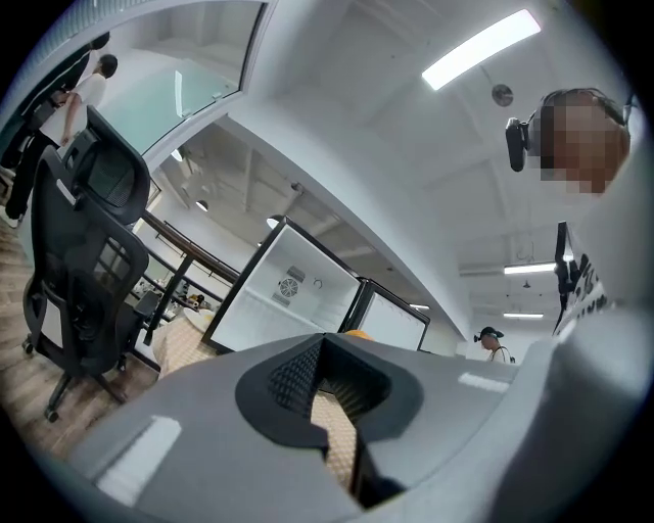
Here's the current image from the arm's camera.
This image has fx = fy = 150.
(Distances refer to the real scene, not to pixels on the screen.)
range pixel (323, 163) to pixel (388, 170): 1.28 metres
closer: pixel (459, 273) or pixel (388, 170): pixel (388, 170)
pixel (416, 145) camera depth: 1.85 metres
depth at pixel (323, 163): 1.54 metres
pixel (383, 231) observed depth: 1.91 metres
